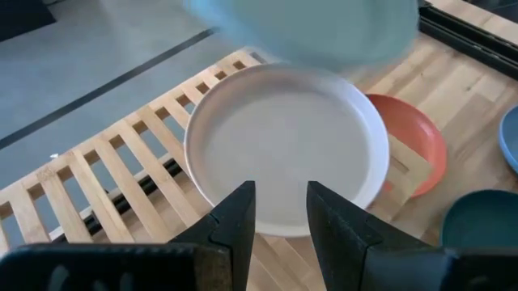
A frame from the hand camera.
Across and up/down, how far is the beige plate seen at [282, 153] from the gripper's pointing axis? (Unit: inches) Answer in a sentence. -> It's 0.4 inches right and 1.4 inches down in the gripper's frame.
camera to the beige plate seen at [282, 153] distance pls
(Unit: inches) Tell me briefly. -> 9.9 inches from the camera.
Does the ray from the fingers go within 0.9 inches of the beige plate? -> No
